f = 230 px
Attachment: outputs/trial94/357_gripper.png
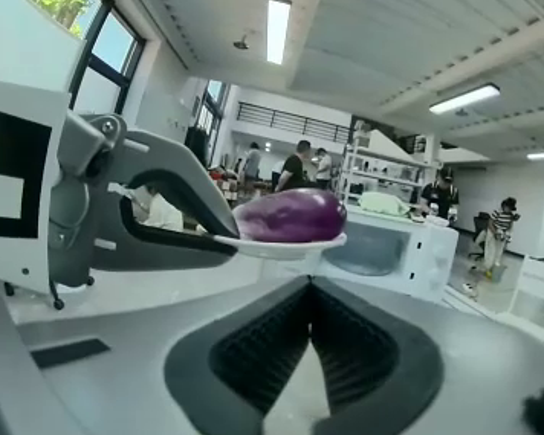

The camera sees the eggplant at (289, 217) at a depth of 162 mm.
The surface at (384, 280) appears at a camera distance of 730 mm.
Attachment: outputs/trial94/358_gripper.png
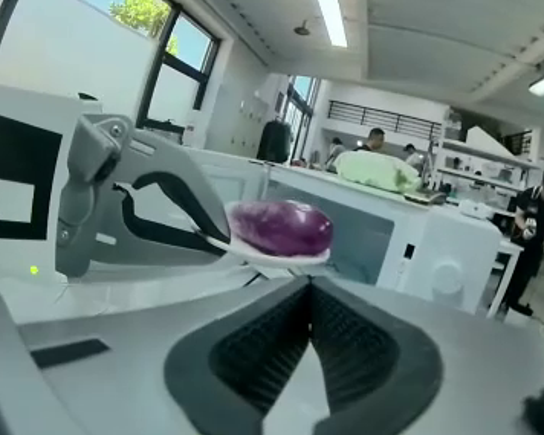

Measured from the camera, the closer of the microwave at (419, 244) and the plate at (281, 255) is the plate.
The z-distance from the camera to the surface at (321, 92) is 3764 mm.
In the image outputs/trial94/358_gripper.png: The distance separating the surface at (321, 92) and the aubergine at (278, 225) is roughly 4353 mm.
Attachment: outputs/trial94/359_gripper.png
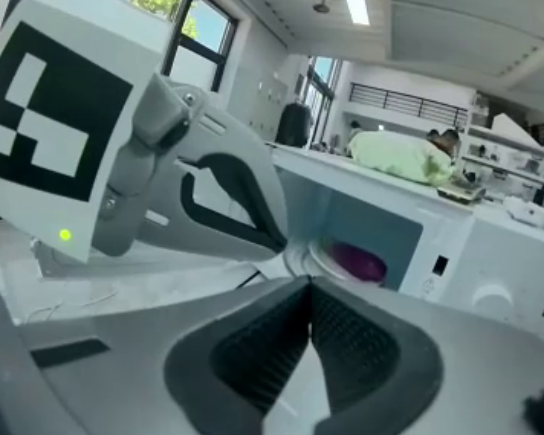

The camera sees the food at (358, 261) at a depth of 411 mm.
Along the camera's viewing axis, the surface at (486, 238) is 150 mm out.
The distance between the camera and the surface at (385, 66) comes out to 2643 mm.
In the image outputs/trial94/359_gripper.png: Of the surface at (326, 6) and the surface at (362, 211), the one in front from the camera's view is the surface at (362, 211).
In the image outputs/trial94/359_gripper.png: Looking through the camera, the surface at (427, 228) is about 218 mm away.
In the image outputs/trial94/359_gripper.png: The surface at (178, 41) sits 2084 mm from the camera.
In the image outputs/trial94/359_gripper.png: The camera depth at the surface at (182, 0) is 1851 mm.
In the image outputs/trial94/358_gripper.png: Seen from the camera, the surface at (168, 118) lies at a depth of 2792 mm.
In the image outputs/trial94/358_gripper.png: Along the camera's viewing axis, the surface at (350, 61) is 2926 mm out.
